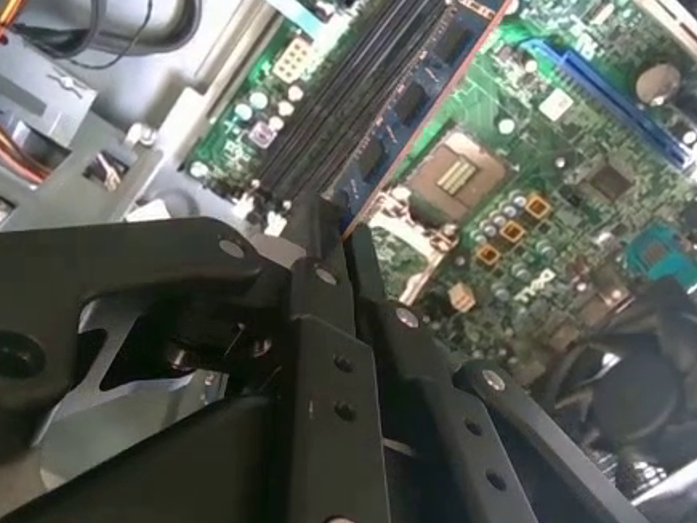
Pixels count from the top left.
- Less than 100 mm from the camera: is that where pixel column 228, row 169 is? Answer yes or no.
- No
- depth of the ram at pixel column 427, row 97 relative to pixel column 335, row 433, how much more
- Approximately 70 mm
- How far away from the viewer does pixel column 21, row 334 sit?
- Approximately 69 mm
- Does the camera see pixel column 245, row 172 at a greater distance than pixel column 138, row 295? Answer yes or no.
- Yes
